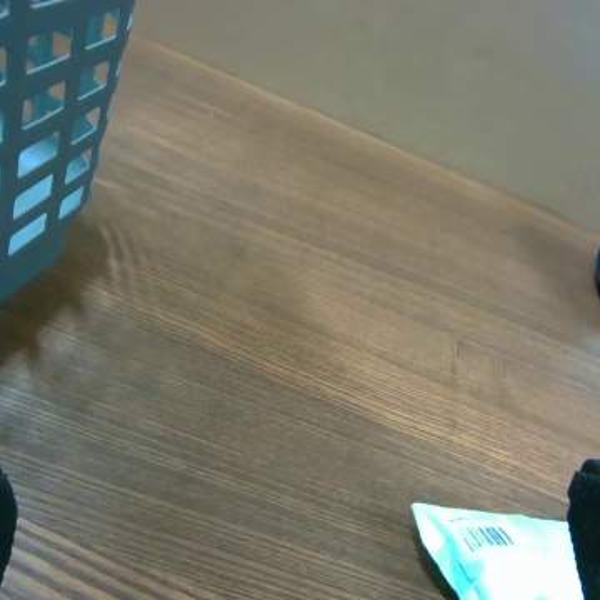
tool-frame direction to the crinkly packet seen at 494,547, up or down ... down
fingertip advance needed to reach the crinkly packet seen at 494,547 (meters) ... 0.09
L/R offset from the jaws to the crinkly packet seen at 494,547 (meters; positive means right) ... 0.09
